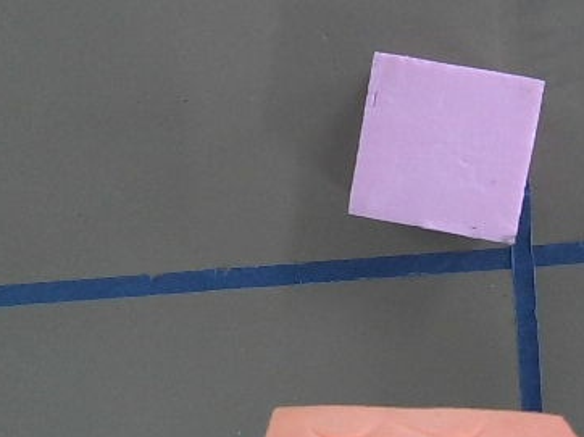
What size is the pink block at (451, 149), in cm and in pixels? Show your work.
Real span ≈ 6.2 cm
Opposite edges: (361, 133), (529, 163)
Span in the image = √((529 - 361)² + (163 - 133)²) = 171 px
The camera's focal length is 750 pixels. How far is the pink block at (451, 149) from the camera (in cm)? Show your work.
Depth = focal length × real span / span in the image = 750 × 6.2 / 171 = 27.2 cm
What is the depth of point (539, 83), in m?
0.27
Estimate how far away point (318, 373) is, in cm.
34.1
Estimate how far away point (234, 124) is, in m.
0.33
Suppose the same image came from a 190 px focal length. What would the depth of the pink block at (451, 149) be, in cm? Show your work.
Depth = focal length × real span / span in the image = 190 × 6.2 / 171 = 6.9 cm
